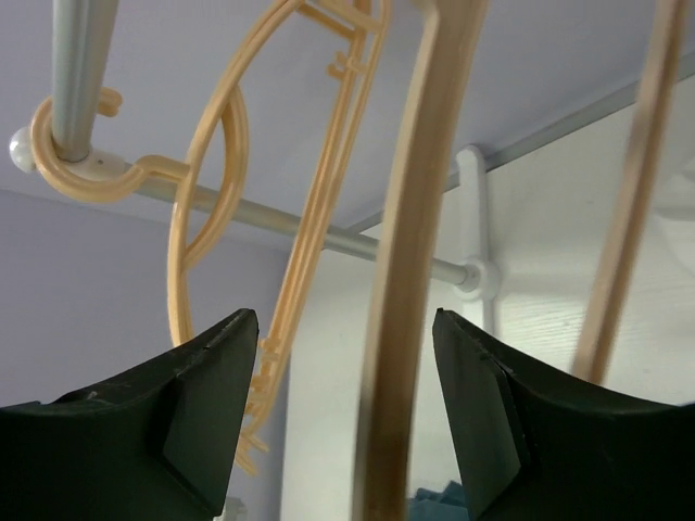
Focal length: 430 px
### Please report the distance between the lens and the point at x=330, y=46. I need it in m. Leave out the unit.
0.42

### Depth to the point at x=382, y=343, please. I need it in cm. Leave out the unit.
12

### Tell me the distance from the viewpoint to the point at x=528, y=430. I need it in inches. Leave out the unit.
3

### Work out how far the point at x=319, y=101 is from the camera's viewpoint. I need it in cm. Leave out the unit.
51

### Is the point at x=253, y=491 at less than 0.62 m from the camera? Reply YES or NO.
NO

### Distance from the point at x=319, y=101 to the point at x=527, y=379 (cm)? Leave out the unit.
48

